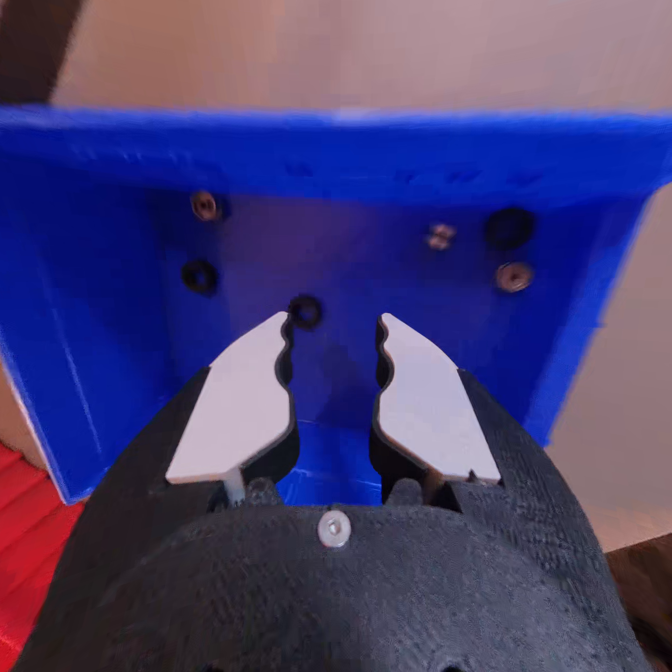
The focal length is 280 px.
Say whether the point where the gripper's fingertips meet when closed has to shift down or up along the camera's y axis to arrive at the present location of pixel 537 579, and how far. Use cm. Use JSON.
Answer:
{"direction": "down", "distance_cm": 4.7}

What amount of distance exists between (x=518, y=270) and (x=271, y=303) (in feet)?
0.546

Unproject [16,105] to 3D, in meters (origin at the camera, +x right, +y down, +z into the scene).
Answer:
(-0.223, -0.161, 0.197)

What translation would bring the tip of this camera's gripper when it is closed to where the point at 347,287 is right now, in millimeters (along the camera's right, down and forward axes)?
(8, -25, 57)

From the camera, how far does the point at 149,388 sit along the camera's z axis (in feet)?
0.756

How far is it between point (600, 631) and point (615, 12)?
23.6 centimetres

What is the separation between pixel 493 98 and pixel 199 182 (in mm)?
172

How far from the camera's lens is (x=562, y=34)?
0.456 feet

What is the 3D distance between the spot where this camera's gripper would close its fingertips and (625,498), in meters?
0.280

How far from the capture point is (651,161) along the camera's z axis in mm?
88

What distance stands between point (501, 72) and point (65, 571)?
0.244 meters

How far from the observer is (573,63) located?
14.2cm

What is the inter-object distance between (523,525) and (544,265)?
15.5 cm

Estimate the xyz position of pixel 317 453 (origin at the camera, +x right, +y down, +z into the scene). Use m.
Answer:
(-0.014, 0.093, 0.223)

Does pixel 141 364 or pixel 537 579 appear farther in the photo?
pixel 141 364

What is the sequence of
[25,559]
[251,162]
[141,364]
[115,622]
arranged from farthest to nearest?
[25,559] > [141,364] > [251,162] > [115,622]

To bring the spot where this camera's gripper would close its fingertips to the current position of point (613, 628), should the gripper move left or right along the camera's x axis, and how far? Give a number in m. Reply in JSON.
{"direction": "right", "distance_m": 0.042}

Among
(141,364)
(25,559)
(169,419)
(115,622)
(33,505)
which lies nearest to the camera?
(115,622)

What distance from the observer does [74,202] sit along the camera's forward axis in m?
0.161

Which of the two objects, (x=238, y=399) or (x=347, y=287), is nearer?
(x=238, y=399)

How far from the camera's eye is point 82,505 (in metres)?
0.313

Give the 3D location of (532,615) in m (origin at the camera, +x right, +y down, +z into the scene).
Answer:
(0.028, 0.040, 0.041)

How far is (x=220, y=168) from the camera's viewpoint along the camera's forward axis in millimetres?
135

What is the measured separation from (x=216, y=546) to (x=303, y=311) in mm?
174

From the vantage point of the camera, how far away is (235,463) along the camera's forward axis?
64 mm

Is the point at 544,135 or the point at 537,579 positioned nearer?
the point at 537,579

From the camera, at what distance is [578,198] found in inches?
5.13
